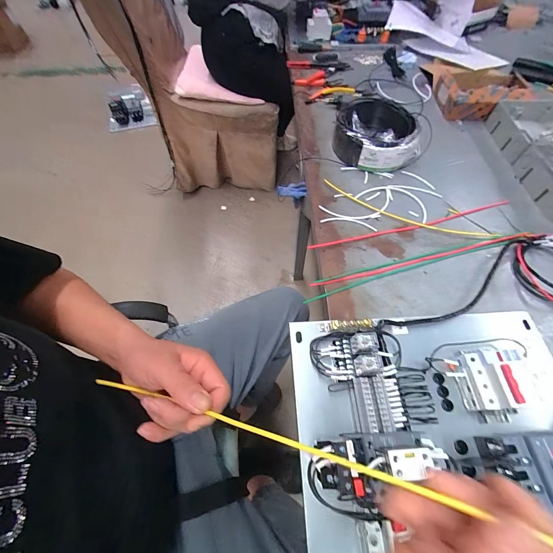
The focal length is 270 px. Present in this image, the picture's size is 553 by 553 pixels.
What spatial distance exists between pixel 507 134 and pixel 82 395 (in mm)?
1018

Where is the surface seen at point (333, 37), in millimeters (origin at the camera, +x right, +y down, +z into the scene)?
(197, -828, 922)

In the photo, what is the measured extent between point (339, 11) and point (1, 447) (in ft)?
4.476

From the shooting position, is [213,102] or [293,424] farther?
[213,102]

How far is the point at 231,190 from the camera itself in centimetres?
143.8

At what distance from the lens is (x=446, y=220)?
1.823 feet

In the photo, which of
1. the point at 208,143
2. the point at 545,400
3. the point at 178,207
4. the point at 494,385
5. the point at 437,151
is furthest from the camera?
the point at 178,207

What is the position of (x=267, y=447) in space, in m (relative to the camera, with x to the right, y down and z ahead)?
(-0.029, 0.543, 0.849)

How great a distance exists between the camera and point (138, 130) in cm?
166.5

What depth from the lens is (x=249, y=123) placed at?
1076 mm

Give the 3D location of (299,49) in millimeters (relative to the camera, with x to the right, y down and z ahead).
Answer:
(79, -762, 893)

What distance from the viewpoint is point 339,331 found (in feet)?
1.393

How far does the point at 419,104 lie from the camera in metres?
0.777

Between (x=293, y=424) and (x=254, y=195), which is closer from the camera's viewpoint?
(x=293, y=424)

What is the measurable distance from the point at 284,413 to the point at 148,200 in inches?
50.37

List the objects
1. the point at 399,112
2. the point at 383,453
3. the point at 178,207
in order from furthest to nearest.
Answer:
the point at 178,207, the point at 399,112, the point at 383,453

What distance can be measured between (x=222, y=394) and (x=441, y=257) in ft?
1.571

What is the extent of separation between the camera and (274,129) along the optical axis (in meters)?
1.135

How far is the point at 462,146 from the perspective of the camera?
715 mm

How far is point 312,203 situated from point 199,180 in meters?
0.989

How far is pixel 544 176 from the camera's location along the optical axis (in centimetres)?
58.3

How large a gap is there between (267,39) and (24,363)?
3.815ft

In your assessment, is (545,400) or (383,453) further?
(545,400)
